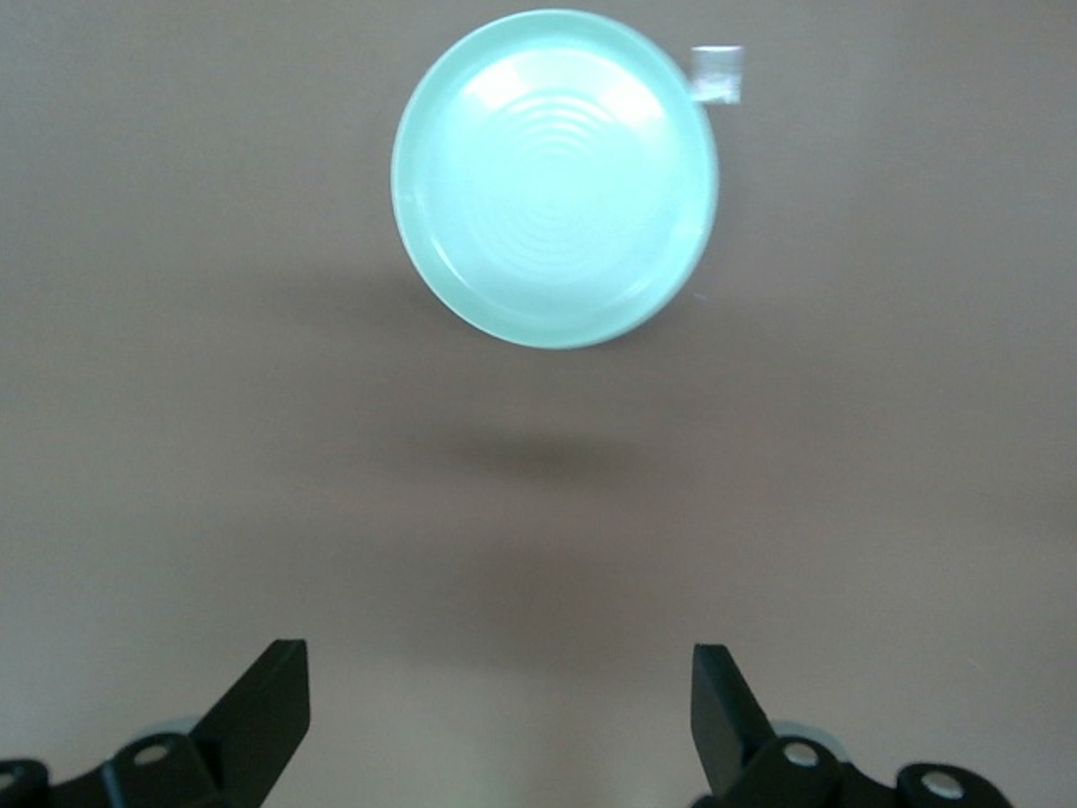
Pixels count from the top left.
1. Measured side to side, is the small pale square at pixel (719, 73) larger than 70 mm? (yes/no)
No
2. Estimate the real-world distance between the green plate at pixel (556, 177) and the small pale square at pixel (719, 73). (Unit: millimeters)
approx 107 mm
